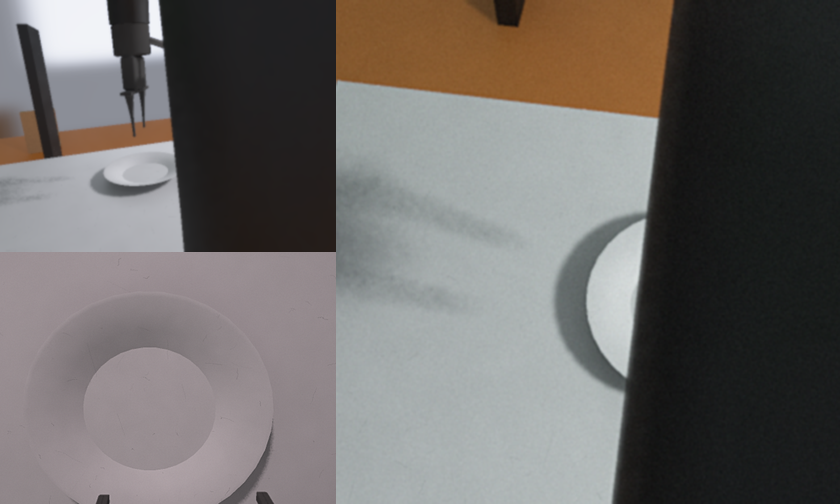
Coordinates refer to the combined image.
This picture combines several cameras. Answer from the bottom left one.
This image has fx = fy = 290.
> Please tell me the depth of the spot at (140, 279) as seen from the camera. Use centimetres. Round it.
Roughly 20 centimetres.
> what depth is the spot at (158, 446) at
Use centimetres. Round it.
About 23 centimetres from the camera.
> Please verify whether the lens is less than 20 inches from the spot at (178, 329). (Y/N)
Y
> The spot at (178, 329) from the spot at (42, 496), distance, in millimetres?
I get 178 millimetres.
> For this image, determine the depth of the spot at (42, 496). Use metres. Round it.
Its depth is about 0.24 metres.
